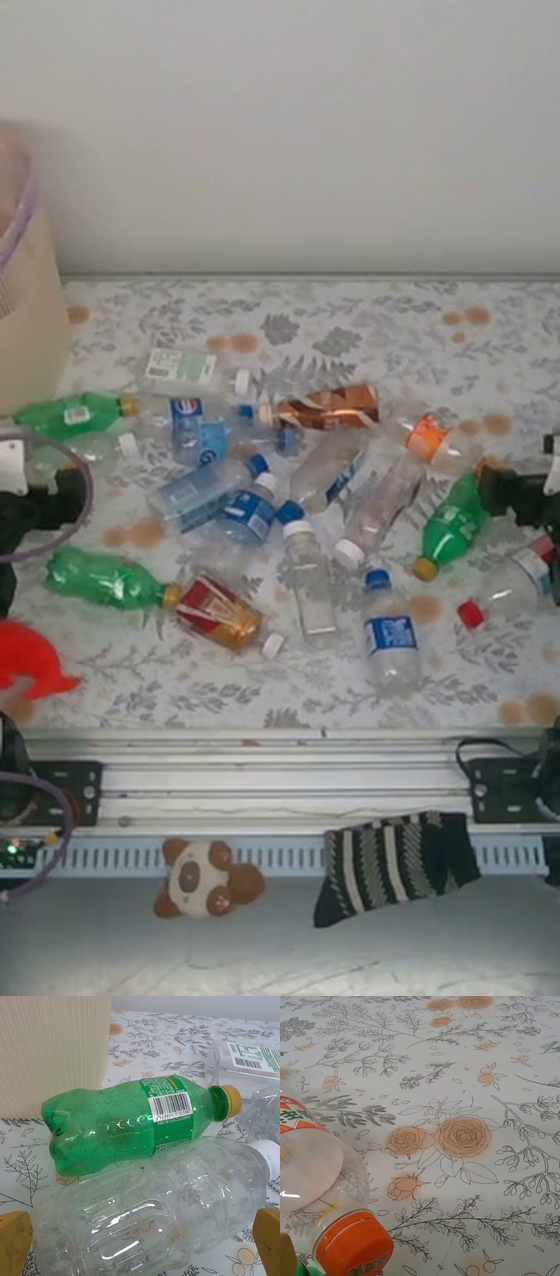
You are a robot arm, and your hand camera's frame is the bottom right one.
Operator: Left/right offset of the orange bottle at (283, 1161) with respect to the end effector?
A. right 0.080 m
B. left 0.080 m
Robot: B. left 0.080 m
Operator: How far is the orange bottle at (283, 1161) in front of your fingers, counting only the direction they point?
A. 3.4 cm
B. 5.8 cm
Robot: B. 5.8 cm
